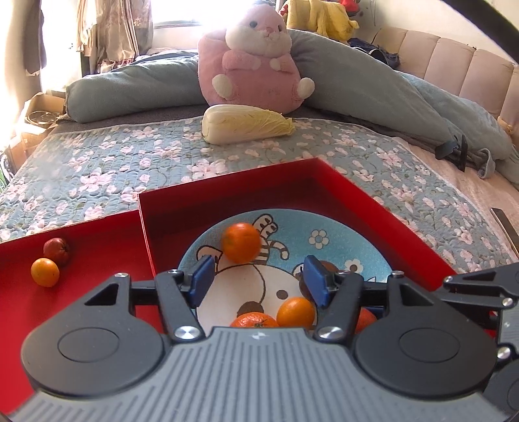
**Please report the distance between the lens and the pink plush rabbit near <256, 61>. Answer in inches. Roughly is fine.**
22 in.

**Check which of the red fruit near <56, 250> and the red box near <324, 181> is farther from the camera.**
The red box.

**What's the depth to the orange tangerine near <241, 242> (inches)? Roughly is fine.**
9 in.

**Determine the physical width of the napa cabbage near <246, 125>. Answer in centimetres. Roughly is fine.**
7 cm.

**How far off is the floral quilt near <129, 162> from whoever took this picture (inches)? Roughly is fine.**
16 in.

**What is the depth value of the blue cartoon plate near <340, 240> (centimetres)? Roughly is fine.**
25 cm.

